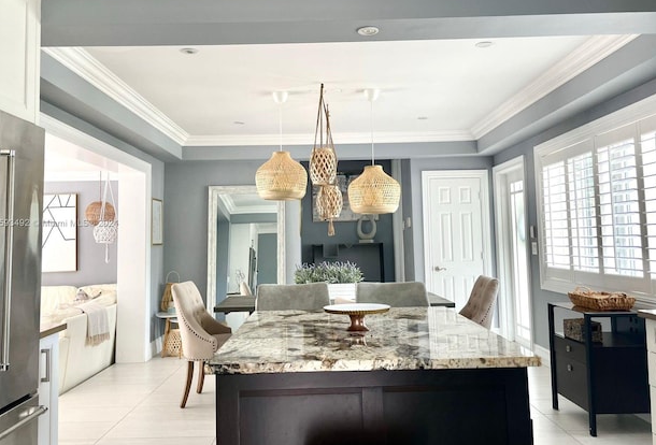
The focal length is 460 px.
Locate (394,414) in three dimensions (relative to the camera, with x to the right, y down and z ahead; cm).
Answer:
(24, 70, 169)

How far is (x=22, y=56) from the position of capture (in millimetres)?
2041

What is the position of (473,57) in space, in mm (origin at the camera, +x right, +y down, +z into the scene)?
(1051, -1190, 3335)

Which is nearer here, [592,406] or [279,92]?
[592,406]

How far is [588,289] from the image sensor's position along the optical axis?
134 inches

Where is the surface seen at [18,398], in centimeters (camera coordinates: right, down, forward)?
(-125, 71, 186)

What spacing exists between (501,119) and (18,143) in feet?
14.2

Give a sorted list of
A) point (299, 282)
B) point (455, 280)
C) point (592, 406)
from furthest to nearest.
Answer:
point (455, 280), point (299, 282), point (592, 406)

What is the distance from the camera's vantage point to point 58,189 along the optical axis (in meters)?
6.84

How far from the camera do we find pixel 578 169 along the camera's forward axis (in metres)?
3.93

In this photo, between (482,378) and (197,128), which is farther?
(197,128)

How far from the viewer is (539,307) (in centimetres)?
473

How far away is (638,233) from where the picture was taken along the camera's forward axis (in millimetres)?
3191

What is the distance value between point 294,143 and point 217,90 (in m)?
1.79

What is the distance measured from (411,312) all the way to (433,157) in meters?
3.47

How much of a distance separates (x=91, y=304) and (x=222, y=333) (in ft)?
5.65

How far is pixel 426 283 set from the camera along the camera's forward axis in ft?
18.7

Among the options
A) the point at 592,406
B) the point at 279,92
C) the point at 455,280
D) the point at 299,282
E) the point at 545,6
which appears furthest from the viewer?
the point at 455,280

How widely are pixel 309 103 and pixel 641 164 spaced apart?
2.68 m

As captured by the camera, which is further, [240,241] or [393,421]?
[240,241]

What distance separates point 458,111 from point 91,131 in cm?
347

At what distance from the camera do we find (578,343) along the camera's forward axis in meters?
3.11

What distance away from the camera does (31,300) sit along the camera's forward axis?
6.42 feet
